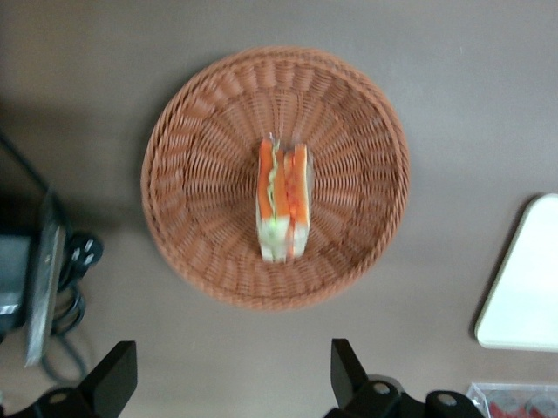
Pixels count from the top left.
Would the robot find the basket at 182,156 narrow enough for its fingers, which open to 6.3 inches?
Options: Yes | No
No
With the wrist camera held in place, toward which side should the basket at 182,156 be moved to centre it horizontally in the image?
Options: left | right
right
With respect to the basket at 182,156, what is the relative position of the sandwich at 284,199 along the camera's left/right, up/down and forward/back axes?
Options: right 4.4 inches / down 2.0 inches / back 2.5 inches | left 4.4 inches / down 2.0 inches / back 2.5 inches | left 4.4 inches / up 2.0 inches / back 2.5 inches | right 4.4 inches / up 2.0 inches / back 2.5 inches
right 4.4 inches / down 2.0 inches / back 2.5 inches
